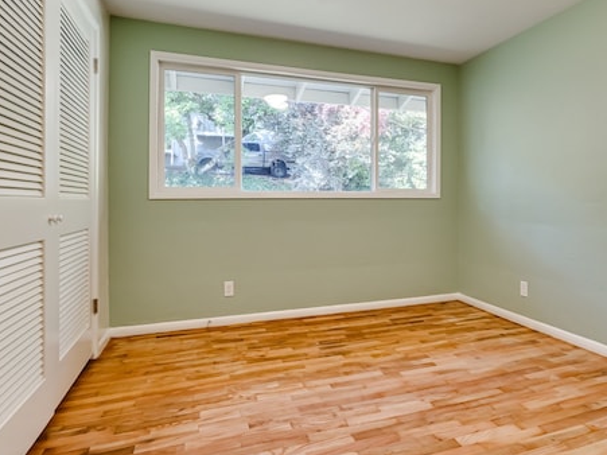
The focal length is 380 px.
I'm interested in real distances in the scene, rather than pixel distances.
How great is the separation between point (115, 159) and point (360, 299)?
2.30m

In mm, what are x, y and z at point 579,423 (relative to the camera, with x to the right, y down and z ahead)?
(1257, 889, 1640)

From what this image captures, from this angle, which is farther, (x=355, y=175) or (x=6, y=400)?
(x=355, y=175)

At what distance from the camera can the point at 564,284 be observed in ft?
8.51

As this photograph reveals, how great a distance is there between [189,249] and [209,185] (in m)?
0.53

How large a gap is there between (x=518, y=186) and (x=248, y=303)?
2.46 meters

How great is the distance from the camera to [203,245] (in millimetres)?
3155

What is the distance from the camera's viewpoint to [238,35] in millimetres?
3093

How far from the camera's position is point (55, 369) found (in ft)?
6.26

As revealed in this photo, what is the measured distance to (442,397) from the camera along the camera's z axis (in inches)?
76.5

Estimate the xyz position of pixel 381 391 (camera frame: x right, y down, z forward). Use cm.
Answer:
(43, 87, 205)

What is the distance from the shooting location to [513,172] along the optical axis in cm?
302

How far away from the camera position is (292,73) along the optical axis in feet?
10.5

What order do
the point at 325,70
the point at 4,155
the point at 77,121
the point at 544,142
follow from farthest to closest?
1. the point at 325,70
2. the point at 544,142
3. the point at 77,121
4. the point at 4,155

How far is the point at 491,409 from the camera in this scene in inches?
70.9

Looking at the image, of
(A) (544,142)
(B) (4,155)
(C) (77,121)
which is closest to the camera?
(B) (4,155)

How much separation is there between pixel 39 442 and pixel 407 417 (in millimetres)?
1558

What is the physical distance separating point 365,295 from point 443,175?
1.42 metres

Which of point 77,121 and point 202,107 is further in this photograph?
point 202,107

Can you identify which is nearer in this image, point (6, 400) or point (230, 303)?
point (6, 400)

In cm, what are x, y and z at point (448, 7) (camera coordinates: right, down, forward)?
(103, -156, 250)

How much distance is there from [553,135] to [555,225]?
2.23ft

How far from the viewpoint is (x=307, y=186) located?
338 cm
